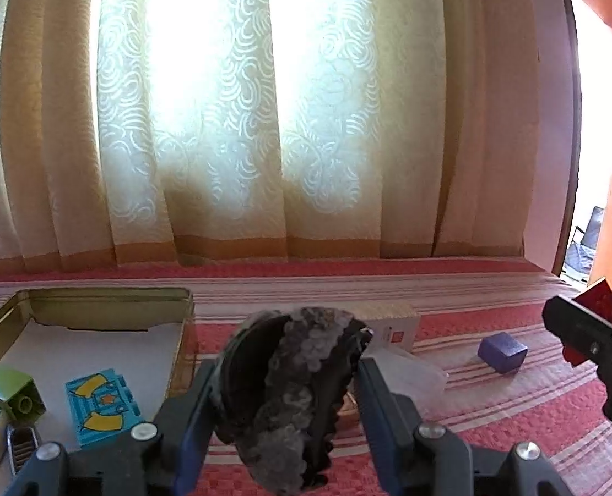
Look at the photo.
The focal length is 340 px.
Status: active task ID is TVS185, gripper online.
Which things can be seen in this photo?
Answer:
There are curtains, a striped cloth, an open box holding small items, a purplish-blue block, a small white box, and a dark object with grey patches at the gripper.
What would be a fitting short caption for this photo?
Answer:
Gripper at a dark object on a striped cloth
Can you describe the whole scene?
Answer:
Black gripper fingers are on either side of a dark, curved object with rough grey patches, above a red and white striped cloth. An open box with small colourful items sits on the left, and a few more items lie on the right. Light shines through patterned curtains in the background.
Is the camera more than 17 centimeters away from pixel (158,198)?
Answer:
yes
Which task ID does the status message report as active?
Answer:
TVS185
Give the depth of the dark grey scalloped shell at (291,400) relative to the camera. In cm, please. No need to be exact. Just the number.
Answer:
10
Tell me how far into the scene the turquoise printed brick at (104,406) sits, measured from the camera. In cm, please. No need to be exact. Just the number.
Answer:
16
